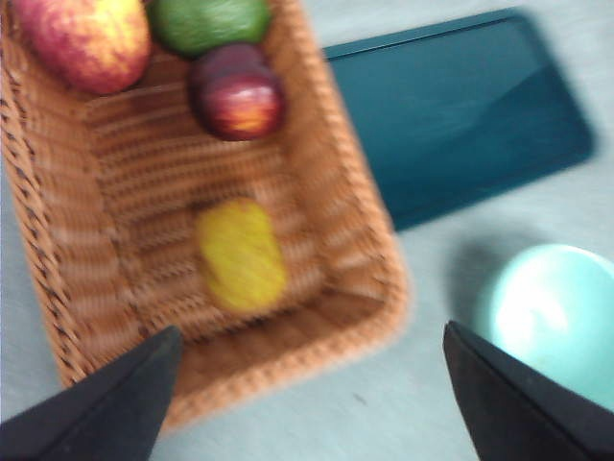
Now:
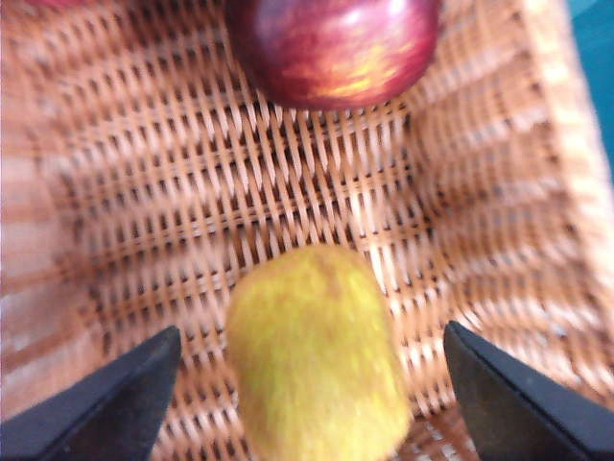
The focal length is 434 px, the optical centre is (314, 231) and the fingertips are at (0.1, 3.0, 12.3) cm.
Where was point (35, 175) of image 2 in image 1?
[84, 177]
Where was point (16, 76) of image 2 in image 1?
[74, 127]
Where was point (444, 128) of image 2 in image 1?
[297, 152]
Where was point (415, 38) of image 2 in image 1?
[273, 104]
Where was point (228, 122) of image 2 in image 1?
[186, 151]
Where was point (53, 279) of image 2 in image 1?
[97, 227]
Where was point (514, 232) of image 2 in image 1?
[332, 194]
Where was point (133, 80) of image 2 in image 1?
[134, 130]
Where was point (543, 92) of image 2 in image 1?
[329, 126]
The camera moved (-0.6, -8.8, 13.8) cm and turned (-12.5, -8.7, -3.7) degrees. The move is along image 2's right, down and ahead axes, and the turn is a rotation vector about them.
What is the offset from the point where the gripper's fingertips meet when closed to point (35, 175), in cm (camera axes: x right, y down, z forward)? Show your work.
Match in image 1: (84, 177)
Lens distortion: small
Corrected for the turn = (84, 177) rotated by (12.5, 8.7, 3.7) degrees = (160, 71)
Shift in x = 160 - 35 = 125 px
Pixels from centre = 160 - 314 = -154 px
Depth = (focal length × move right - pixels from centre × move ahead) / shift = (434 × (-0.6) - (-154) × 13.8) / 125 = (-260.4 - (-2125.2)) / 125 = 1864.8 / 125 = 14.9 cm
Right of the camera = (x - centre x) × depth / focal length = (35 - 314) × 14.9 / 434 = -9.6 cm
Down from the camera = (y - centre y) × depth / focal length = (175 - 231) × 14.9 / 434 = -1.9 cm
From the fingertips = (right, down, depth) - fingertips = (-9.6, -1.9, 14.9) - (0.1, 3.0, 12.3) = (-9.7, -4.9, 2.6) cm
Between the fingers? no
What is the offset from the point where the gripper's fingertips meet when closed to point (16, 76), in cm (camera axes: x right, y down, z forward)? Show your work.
Match in image 1: (74, 127)
Lens distortion: small
Corrected for the turn = (74, 127) rotated by (12.5, 8.7, 3.7) degrees = (149, 17)
Shift in x = 149 - 16 = 133 px
Pixels from centre = 149 - 314 = -165 px
Depth = (focal length × move right - pixels from centre × move ahead) / shift = (434 × (-0.6) - (-165) × 13.8) / 133 = (-260.4 - (-2277)) / 133 = 2016.6 / 133 = 15.2 cm
Right of the camera = (x - centre x) × depth / focal length = (16 - 314) × 15.2 / 434 = -10.4 cm
Down from the camera = (y - centre y) × depth / focal length = (76 - 231) × 15.2 / 434 = -5.4 cm
From the fingertips = (right, down, depth) - fingertips = (-10.4, -5.4, 15.2) - (0.1, 3.0, 12.3) = (-10.5, -8.4, 2.9) cm
Between the fingers? no
